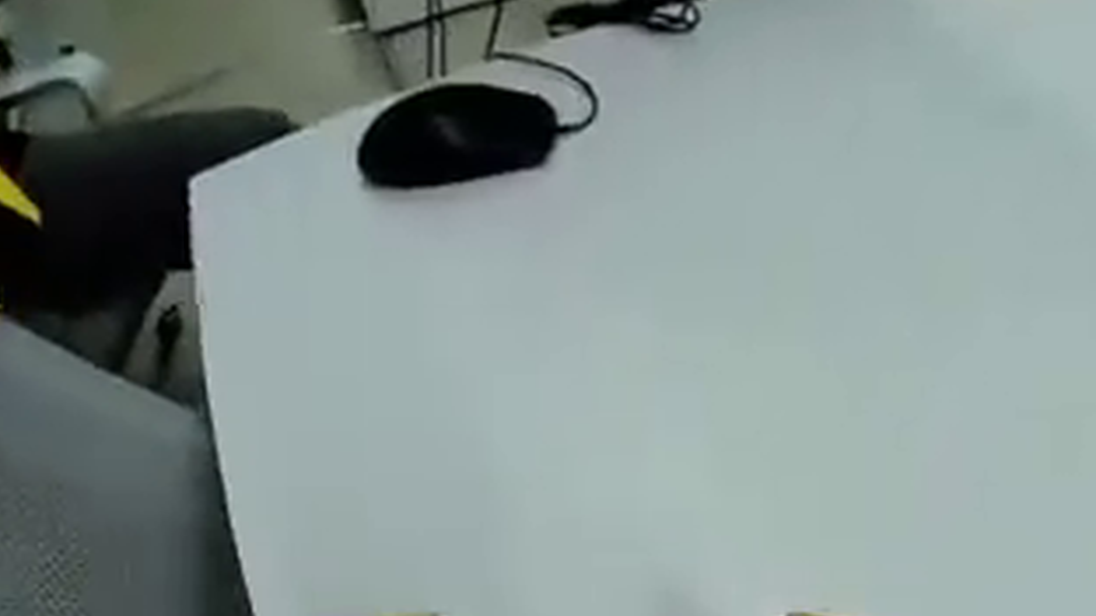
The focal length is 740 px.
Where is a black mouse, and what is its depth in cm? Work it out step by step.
Position in the image: (453, 131)
Opposite edges: (363, 143), (555, 122)
Size in the image = √((555 - 363)² + (143 - 122)²) = 193 px
Actual size ≈ 10.8 cm
Distance = focal length · actual size / size in the image = 740 · 10.8 / 193 = 41.4 cm
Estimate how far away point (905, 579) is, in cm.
24.5
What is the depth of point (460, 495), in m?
0.284
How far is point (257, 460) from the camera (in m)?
0.299
